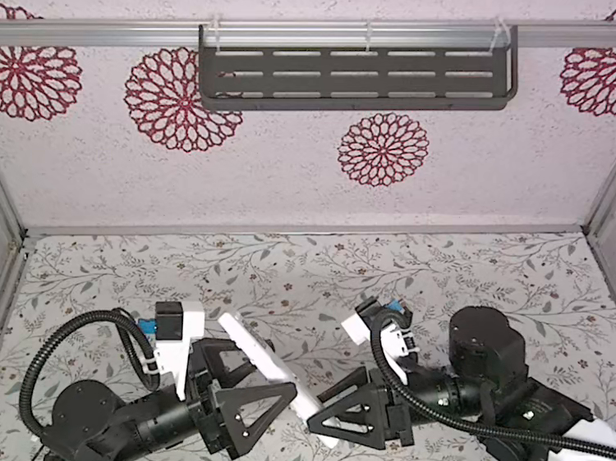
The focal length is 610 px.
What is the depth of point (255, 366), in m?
0.627
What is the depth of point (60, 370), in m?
1.032
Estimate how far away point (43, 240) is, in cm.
123.6
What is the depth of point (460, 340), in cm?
58.2
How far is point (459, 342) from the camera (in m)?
0.584
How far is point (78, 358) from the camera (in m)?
1.048
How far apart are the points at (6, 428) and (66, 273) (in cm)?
32.5
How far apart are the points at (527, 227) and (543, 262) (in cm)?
11.1
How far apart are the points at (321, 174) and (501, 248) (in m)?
0.387
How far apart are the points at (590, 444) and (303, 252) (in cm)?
74.8
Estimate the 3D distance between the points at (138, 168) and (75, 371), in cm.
39.7
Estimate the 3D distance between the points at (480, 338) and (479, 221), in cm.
76.2
